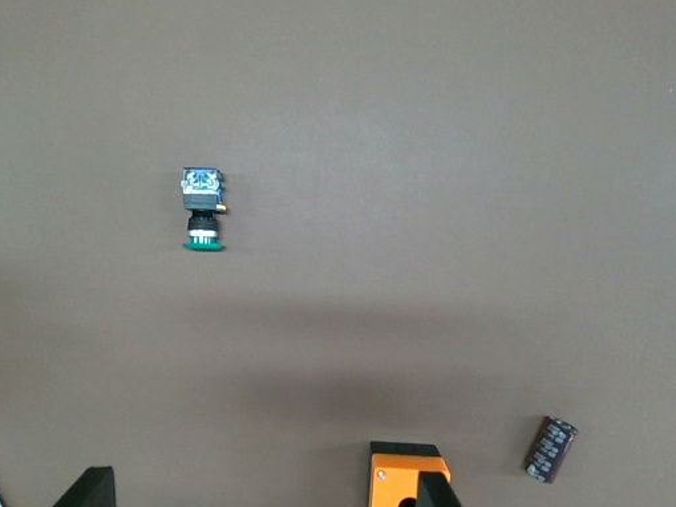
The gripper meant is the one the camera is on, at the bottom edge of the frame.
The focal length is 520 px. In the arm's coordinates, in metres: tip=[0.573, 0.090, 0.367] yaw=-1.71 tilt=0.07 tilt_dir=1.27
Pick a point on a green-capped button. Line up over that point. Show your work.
Green-capped button: at (201, 211)
Going straight down, the gripper lands at: (314, 316)
Gap right in the picture ≈ -0.107 m
Gap up in the picture ≈ 0.108 m
Picture right, in the arm's axes = (cos(yaw), sin(yaw)) = (cos(-1.71), sin(-1.71)) = (-0.139, -0.990)
Picture up, in the arm's axes = (-sin(yaw), cos(yaw)) = (0.990, -0.139)
Move = gap right × picture right + gap up × picture up = -0.107 × (-0.139, -0.990) + 0.108 × (0.990, -0.139) = (0.122, 0.091) m
New position = tip + move = (0.573, 0.090) + (0.122, 0.091) = (0.695, 0.181) m
Length of the move = √(0.122² + 0.091²) = 0.152 m
Lined up to begin with (within 0.02 m)? 0.152 ≥ 0.02, so no
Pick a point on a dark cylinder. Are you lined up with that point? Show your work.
Dark cylinder: at (550, 449)
Going straight down, the gripper lands at: (314, 316)
Gap right in the picture ≈ 0.237 m
Gap up in the picture ≈ -0.133 m
Picture right, in the arm's axes = (cos(yaw), sin(yaw)) = (cos(-1.71), sin(-1.71)) = (-0.139, -0.990)
Picture up, in the arm's axes = (-sin(yaw), cos(yaw)) = (0.990, -0.139)
Move = gap right × picture right + gap up × picture up = 0.237 × (-0.139, -0.990) + (-0.133) × (0.990, -0.139) = (-0.165, -0.216) m
New position = tip + move = (0.573, 0.090) + (-0.165, -0.216) = (0.408, -0.126) m
Length of the move = √((-0.165)² + (-0.216)²) = 0.272 m
Lined up (within 0.02 m)? 0.272 ≥ 0.02, so no
